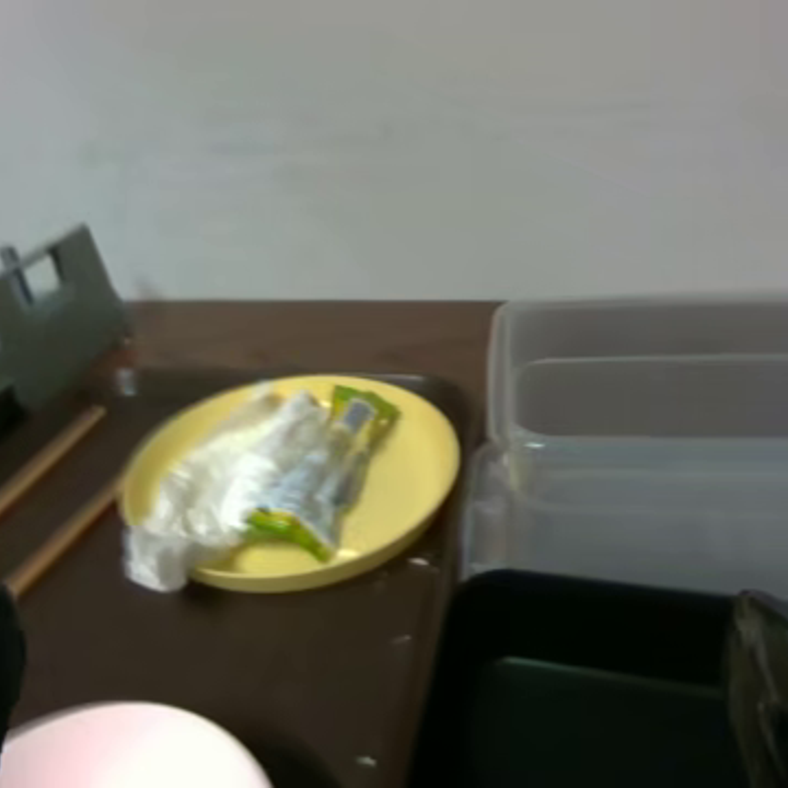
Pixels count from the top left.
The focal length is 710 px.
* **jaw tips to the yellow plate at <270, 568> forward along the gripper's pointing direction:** 20.4 cm
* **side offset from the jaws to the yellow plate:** Left: 4.6 cm
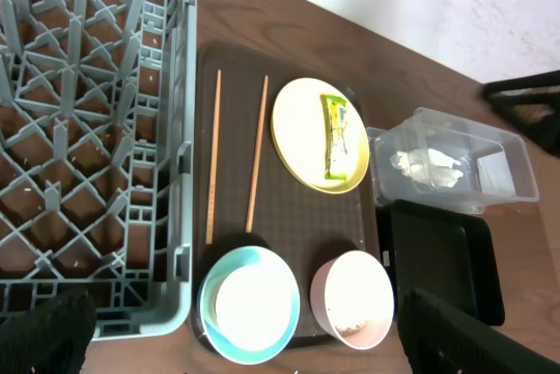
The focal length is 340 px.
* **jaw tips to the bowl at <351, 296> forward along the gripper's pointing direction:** 27.6 cm
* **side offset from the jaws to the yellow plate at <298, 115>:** Right: 8.3 cm
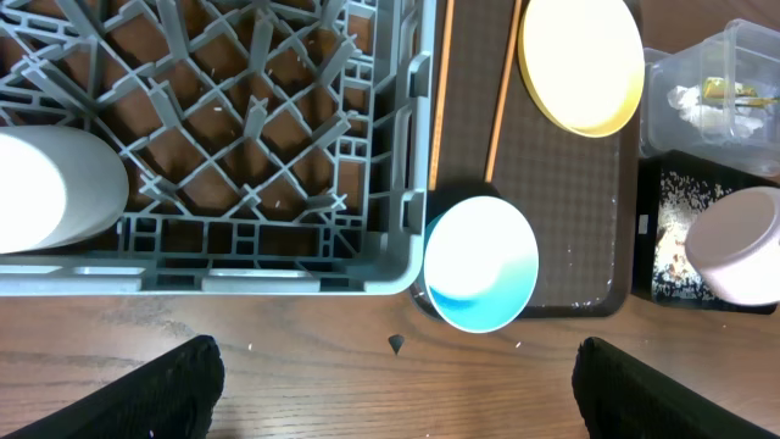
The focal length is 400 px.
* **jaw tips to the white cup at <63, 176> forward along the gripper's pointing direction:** 11.1 cm
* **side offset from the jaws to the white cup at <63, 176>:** Left: 16.1 cm
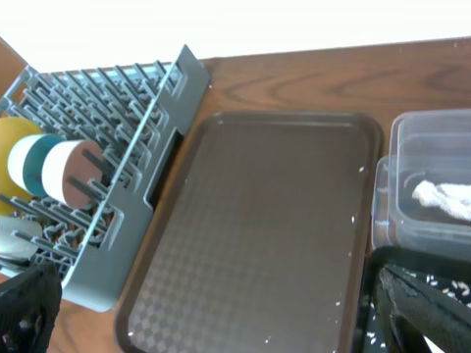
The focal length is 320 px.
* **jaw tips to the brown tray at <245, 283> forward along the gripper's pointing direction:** 24.4 cm
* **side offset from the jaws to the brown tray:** Right: 4.0 cm
